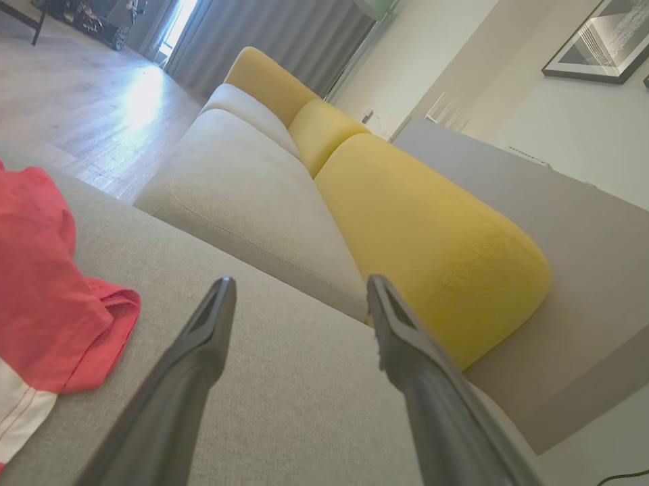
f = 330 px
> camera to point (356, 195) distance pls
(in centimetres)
125.5cm
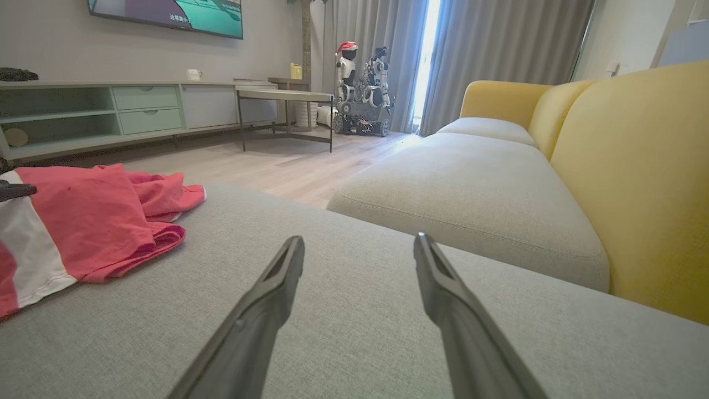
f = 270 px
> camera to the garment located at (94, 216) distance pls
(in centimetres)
27.0cm
